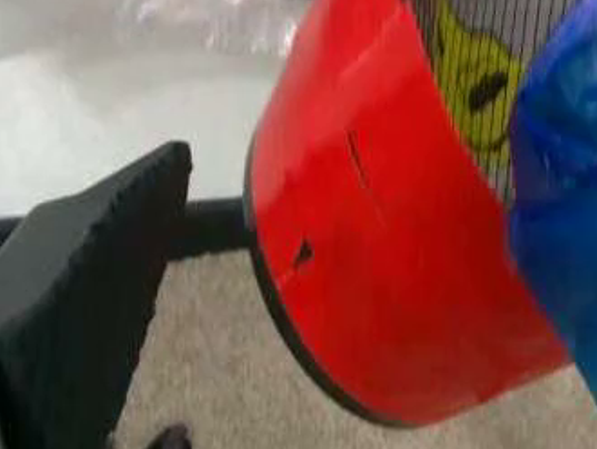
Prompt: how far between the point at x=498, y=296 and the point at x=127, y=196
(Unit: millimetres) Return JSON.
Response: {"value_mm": 140}

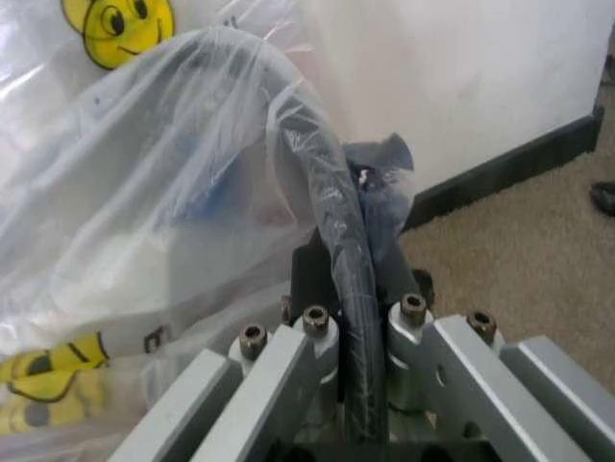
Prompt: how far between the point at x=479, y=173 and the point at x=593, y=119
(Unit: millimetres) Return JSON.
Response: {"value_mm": 162}

